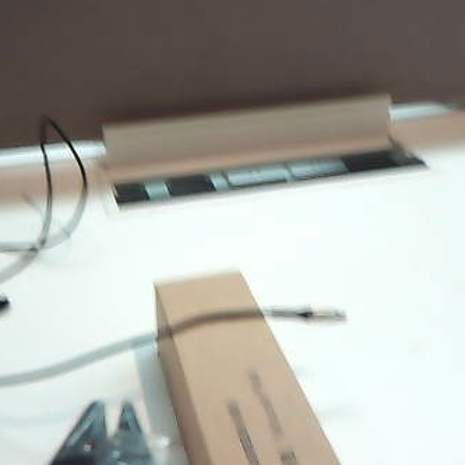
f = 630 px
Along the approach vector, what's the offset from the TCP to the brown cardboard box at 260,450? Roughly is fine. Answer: Looks like 0.16 m.
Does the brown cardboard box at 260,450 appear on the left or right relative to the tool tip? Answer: The answer is right.
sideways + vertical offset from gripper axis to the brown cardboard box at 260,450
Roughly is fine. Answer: It's 0.05 m right and 0.21 m down in the gripper's frame.
